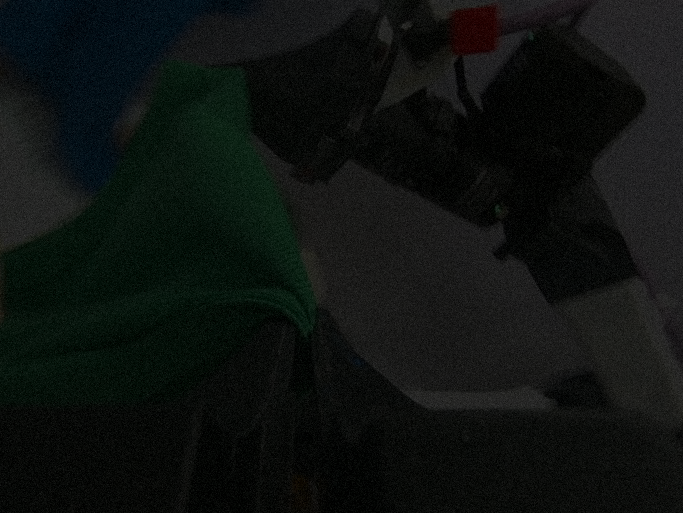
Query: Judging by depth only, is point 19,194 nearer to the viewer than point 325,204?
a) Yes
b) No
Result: a
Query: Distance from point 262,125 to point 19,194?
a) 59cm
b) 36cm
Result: b
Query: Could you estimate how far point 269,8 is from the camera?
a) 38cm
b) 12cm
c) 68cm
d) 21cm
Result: c
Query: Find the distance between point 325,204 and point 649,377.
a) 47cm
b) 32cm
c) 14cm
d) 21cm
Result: a
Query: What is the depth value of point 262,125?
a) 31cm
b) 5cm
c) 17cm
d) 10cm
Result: a
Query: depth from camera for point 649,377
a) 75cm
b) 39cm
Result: b
